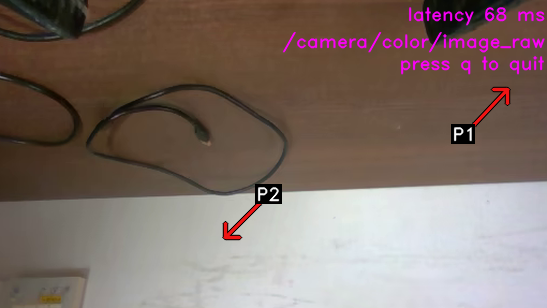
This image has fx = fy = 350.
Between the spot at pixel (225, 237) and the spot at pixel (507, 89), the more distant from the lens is the spot at pixel (225, 237).
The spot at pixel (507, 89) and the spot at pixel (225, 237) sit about 44.8cm from each other.
